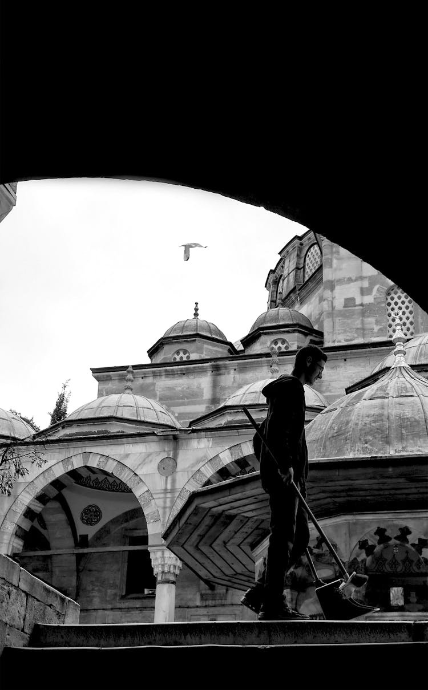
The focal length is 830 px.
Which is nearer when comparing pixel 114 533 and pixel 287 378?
pixel 287 378

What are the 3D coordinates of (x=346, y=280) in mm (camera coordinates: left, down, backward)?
(-3988, -1955, -24969)

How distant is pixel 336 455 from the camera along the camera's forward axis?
7.53m

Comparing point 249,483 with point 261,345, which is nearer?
point 249,483

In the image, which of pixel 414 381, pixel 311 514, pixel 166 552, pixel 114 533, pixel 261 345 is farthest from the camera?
pixel 261 345

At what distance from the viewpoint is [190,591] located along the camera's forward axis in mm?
19734

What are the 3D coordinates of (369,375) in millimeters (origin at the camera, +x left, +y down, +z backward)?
(-3710, 728, -19734)

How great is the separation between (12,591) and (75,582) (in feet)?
57.6

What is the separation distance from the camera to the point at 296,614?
4582mm

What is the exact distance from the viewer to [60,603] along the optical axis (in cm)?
496

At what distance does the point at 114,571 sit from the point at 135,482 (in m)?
3.32

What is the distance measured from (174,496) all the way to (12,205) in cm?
1551

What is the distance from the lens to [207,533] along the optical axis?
8.52m

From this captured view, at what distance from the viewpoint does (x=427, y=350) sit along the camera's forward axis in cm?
2056

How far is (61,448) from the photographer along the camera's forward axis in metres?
19.6

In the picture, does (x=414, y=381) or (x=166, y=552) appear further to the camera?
(x=166, y=552)

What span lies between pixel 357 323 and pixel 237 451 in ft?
23.8

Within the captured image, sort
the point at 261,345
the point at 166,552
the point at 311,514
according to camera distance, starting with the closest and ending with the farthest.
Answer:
the point at 311,514
the point at 166,552
the point at 261,345

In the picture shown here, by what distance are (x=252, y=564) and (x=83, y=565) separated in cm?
1300

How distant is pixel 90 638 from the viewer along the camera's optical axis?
167 inches

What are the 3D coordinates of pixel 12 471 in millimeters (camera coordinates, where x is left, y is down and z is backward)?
(4638, 2919, -19016)

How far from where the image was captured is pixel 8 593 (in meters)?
4.11

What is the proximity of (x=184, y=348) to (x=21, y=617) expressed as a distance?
22.6 meters
